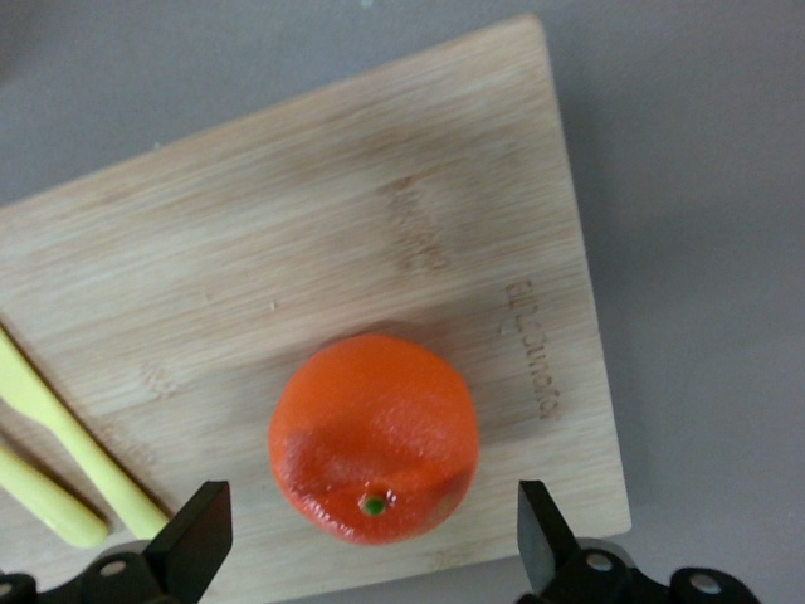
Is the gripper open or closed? It is open.
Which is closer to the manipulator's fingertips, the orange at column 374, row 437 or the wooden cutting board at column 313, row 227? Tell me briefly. I'd say the orange.
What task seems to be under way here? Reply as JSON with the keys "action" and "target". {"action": "reaching to grasp", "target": "orange fruit"}
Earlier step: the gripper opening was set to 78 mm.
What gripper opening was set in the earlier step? 78 mm
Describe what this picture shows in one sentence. A black two-fingered gripper is over a wooden cutting board that holds an orange fruit and two yellow-green utensils, all on a grey surface.
